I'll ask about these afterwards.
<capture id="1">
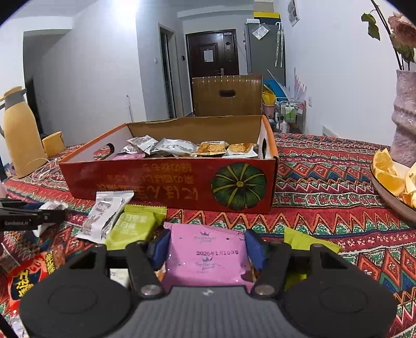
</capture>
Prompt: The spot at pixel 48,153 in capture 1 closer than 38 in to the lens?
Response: yes

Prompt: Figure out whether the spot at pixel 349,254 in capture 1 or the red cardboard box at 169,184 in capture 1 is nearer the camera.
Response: In the comparison between the red cardboard box at 169,184 in capture 1 and the spot at pixel 349,254 in capture 1, the closer to the camera is the spot at pixel 349,254 in capture 1.

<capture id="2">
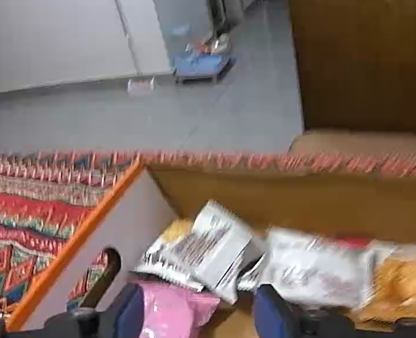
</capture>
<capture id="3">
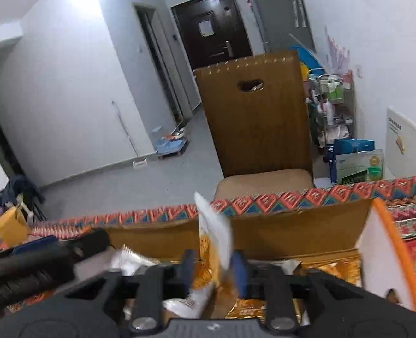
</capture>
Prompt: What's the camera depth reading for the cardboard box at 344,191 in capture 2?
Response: The cardboard box at 344,191 in capture 2 appears at a camera distance of 12.2 in.

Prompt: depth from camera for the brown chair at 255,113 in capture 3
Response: The brown chair at 255,113 in capture 3 has a depth from the camera of 32.8 in.

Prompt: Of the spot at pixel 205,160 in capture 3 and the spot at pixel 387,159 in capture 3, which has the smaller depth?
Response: Looking at the spot at pixel 205,160 in capture 3 and the spot at pixel 387,159 in capture 3, what sits nearer the lens is the spot at pixel 387,159 in capture 3.

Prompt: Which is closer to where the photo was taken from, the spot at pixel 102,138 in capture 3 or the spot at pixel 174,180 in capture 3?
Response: Weighing the spot at pixel 102,138 in capture 3 against the spot at pixel 174,180 in capture 3 for camera distance, the nearer is the spot at pixel 174,180 in capture 3.

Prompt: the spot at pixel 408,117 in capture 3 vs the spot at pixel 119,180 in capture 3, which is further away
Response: Of the spot at pixel 408,117 in capture 3 and the spot at pixel 119,180 in capture 3, the one farther from the camera is the spot at pixel 119,180 in capture 3.

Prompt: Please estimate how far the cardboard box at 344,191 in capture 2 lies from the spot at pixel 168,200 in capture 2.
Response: The segment joining the cardboard box at 344,191 in capture 2 and the spot at pixel 168,200 in capture 2 has a length of 6.1 in.

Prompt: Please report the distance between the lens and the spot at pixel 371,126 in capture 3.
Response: Measured from the camera, the spot at pixel 371,126 in capture 3 is 46.4 in away.

